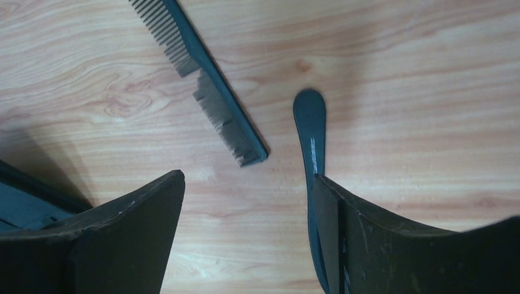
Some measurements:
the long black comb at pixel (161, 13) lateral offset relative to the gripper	left: 5.6cm
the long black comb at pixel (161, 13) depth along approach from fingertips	9.1cm
